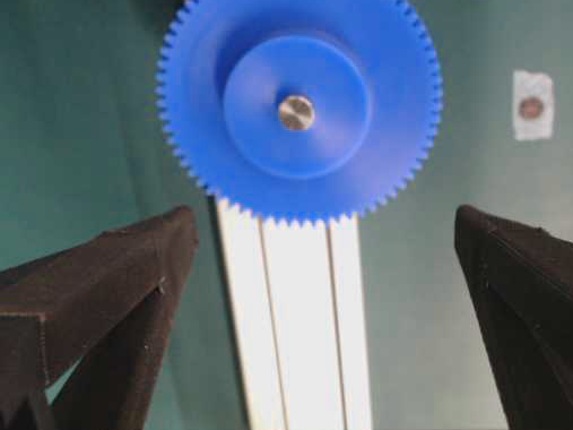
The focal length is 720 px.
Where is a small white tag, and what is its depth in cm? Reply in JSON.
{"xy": [531, 104], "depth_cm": 33.2}
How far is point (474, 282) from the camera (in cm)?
14.9
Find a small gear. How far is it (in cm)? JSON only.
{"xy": [300, 88], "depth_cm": 24.9}
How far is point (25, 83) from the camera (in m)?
0.331
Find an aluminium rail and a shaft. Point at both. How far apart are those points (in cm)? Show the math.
Aluminium rail: pixel (296, 318), depth ~ 36.1 cm
Shaft: pixel (296, 110), depth ~ 25.0 cm
Gap across the image ~ 9.3 cm
Depth gap = 36.1 - 25.0 = 11.1 cm
Straight-line distance = sqrt(gap across the image**2 + depth gap**2) = sqrt(9.3**2 + 11.1**2) = 14.5 cm
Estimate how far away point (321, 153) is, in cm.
25.9
